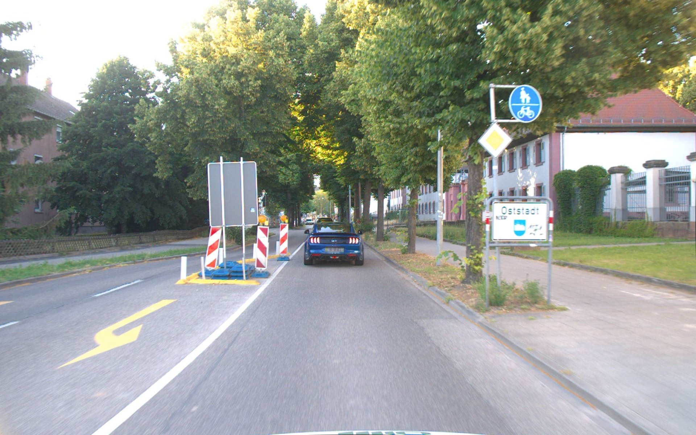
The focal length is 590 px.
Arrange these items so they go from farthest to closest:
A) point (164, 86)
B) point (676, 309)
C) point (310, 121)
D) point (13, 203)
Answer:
1. point (310, 121)
2. point (164, 86)
3. point (13, 203)
4. point (676, 309)

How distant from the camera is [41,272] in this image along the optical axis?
15036 mm

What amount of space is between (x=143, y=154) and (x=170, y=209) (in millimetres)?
4290

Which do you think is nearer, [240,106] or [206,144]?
[206,144]

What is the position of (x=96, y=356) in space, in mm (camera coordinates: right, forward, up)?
(-2814, 6412, -1486)

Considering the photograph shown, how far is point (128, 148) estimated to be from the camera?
3994cm

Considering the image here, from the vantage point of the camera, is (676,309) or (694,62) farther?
(694,62)

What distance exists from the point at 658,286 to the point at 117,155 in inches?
1409

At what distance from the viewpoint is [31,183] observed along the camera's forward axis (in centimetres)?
2219

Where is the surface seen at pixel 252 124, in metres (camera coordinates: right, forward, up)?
(-5.66, 32.89, 4.82)

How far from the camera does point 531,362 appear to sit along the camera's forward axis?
6285 millimetres

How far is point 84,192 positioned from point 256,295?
31.9 meters

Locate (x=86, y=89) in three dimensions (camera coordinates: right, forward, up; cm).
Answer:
(-1914, 4198, 850)

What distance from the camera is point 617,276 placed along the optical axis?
12662 mm

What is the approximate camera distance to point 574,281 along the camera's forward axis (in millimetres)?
12286

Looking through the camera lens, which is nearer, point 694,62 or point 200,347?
point 200,347

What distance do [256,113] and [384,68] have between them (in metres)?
25.3

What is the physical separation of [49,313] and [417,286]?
7352 millimetres

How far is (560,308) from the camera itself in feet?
29.9

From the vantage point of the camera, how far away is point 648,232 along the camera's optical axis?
27.9 metres

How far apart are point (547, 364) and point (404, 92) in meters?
7.27

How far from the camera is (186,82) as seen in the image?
2830 cm

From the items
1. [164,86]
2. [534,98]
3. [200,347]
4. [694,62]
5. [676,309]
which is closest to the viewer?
[200,347]
